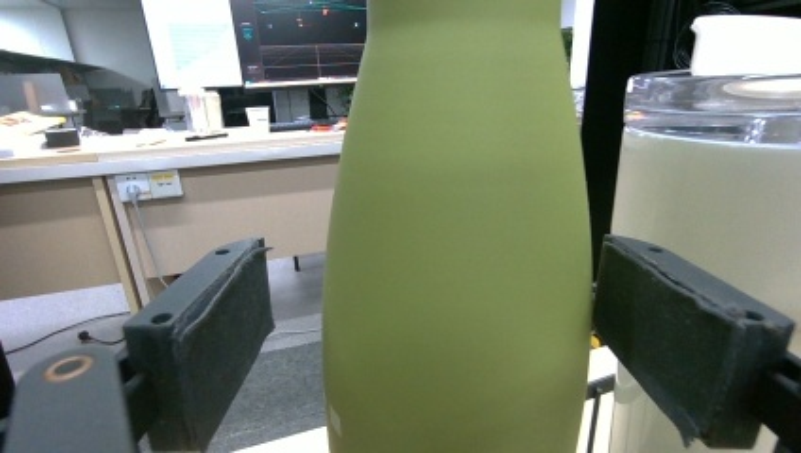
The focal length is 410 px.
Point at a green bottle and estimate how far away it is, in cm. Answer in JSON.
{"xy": [458, 291], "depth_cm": 7.7}
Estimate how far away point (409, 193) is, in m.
0.08
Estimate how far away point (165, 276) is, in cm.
136.9
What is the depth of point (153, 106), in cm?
381.0
